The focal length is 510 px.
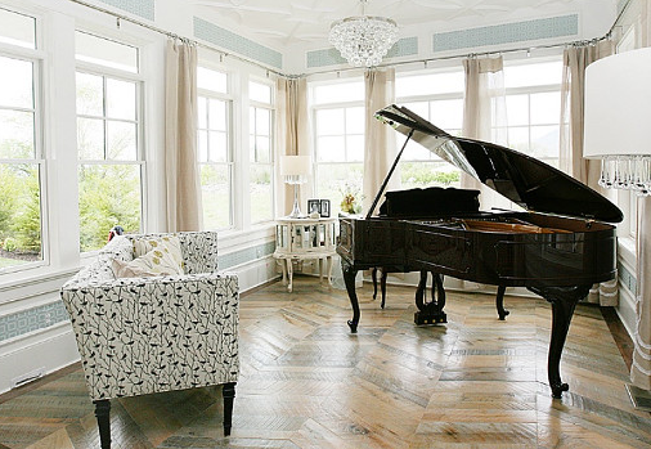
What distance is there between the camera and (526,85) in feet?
17.8

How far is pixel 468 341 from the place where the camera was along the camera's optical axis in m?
3.94

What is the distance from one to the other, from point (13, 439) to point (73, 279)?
89 cm

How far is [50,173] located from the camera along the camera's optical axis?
3.57 meters

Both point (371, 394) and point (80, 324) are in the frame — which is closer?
point (80, 324)

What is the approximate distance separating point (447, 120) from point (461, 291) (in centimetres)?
195

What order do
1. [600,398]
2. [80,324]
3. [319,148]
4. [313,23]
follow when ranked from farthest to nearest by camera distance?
[319,148] → [313,23] → [600,398] → [80,324]

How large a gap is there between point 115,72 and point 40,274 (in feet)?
5.65

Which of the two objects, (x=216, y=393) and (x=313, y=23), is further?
(x=313, y=23)

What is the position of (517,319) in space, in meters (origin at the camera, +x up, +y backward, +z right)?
(-0.84, -4.50, 1.70)

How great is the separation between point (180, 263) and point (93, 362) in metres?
1.33

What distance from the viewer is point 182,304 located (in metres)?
2.46

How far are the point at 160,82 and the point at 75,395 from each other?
2.67 meters

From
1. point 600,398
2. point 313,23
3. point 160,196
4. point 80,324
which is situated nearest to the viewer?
point 80,324

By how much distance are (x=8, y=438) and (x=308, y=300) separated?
120 inches

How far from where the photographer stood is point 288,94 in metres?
6.44

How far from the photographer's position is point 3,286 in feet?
10.5

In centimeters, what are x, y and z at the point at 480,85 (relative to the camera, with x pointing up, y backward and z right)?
(148, -532, 165)

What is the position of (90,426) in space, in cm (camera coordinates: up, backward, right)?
(-106, -274, -124)

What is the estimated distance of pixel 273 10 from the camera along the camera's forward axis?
5049mm

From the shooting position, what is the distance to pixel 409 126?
11.2 feet

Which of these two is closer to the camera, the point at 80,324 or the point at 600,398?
the point at 80,324

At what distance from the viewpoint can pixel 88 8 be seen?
375cm
